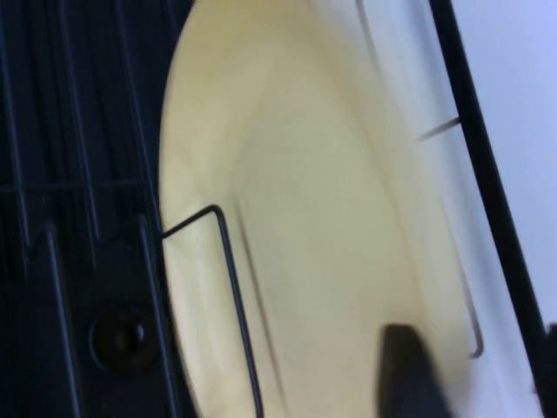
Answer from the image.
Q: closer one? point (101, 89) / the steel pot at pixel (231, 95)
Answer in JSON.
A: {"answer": null}
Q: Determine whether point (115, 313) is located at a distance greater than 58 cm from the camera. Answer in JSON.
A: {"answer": false}
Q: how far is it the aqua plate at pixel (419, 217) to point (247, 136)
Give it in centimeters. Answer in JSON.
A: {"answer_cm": null}
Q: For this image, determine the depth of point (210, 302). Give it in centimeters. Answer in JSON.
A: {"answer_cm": 26.2}
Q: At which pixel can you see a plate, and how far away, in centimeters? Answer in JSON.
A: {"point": [304, 217], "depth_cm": 20.2}
